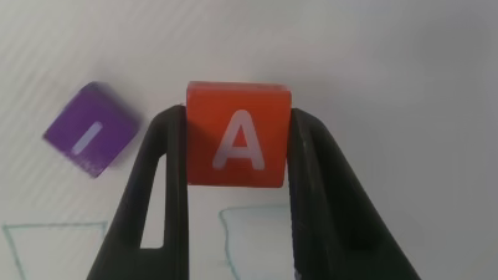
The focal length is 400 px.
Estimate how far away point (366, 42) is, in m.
0.176
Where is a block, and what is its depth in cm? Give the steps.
Location: (237, 136)
Endpoints: (235, 186), (239, 83)
Size in pixels = sqrt((239 - 235)**2 + (186 - 83)**2) = 103 px
Actual size ~ 3.1 cm
Depth = focal length * actual size / size in pixels = 400 * 3.1 / 103 = 12.0 cm
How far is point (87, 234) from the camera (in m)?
0.206
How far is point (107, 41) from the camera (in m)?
0.175
